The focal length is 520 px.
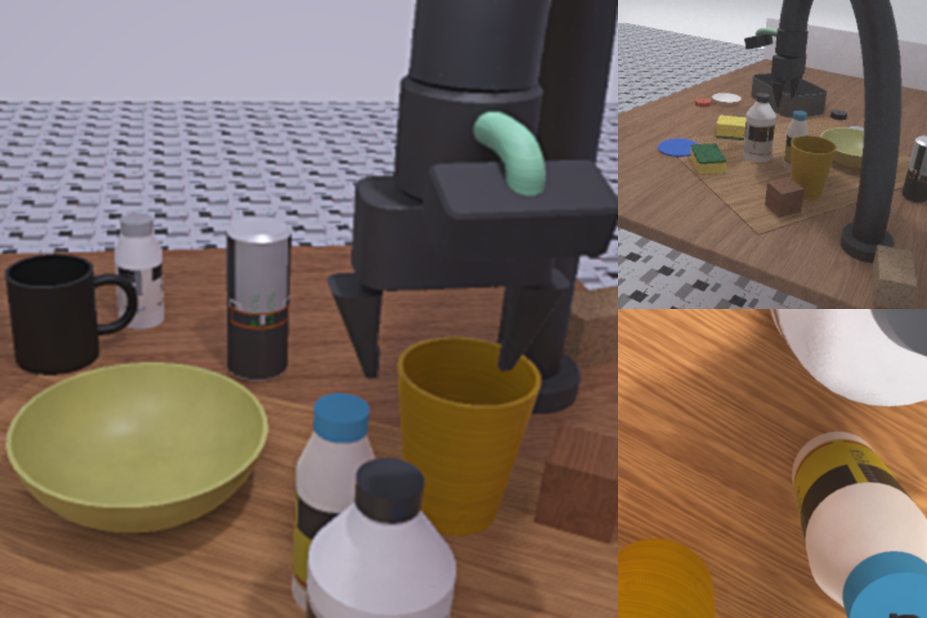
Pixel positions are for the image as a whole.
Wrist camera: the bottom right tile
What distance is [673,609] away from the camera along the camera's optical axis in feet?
0.71

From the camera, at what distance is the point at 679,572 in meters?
0.25

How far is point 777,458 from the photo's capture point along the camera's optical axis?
273mm

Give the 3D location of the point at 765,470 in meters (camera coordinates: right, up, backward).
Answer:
(-0.004, -0.003, -0.275)

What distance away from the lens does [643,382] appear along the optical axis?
10.20 inches

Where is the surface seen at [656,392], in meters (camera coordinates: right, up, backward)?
(-0.059, 0.036, -0.261)

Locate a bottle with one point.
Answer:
[865,532]

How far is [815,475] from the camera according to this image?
22.4 centimetres

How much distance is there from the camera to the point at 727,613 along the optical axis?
0.30m

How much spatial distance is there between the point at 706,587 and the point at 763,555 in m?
0.04

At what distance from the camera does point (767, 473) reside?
27.6 centimetres

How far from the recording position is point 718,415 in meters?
0.27
